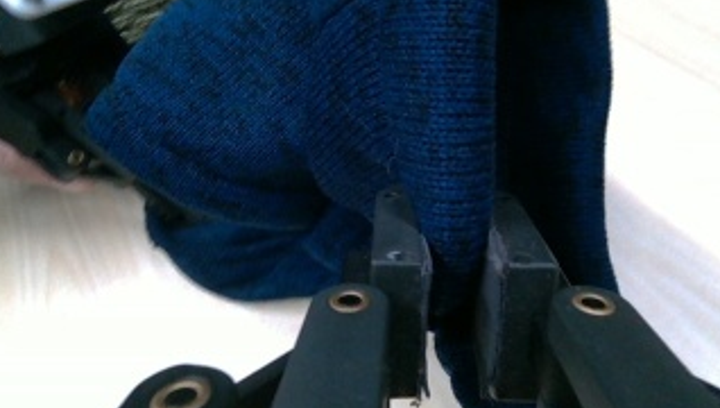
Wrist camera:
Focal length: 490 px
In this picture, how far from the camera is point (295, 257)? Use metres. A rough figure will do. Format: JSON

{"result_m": 0.21}

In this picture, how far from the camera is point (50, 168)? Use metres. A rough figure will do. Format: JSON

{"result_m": 0.20}

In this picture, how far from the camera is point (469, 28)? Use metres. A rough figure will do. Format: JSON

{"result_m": 0.07}

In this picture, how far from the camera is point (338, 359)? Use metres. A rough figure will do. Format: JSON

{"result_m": 0.06}

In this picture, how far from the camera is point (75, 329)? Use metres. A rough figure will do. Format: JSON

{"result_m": 0.24}

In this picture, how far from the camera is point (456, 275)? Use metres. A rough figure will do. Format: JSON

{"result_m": 0.08}

